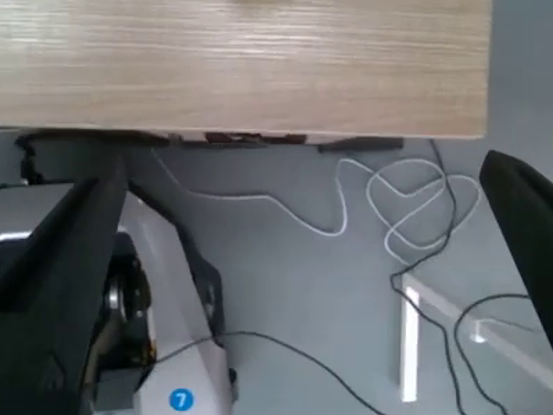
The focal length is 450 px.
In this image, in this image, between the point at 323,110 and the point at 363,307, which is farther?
the point at 363,307

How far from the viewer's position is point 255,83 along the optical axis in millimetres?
381

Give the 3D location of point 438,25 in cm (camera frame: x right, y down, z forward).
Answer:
(14.3, -16.0, 39.8)

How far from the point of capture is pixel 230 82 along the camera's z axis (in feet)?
1.24

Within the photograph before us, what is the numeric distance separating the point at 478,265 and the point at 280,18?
1043mm

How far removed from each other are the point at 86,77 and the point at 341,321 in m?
0.97

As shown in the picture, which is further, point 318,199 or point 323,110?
point 318,199

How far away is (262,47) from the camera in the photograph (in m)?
0.38

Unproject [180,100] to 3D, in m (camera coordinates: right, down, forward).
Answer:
(-0.079, -0.089, 0.375)

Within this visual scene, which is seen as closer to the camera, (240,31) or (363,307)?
(240,31)

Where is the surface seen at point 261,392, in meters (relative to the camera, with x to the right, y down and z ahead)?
(-0.038, 0.469, 1.174)

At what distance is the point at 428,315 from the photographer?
1.20 meters

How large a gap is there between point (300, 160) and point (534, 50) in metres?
0.69

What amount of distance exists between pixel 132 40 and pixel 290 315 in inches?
35.95

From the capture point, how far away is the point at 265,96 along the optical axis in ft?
1.26

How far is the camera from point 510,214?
114mm

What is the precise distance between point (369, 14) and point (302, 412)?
3.479ft

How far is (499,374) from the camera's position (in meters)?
1.23

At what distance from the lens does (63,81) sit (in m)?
0.36

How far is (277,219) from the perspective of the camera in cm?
114.7

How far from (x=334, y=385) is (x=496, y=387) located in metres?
0.44
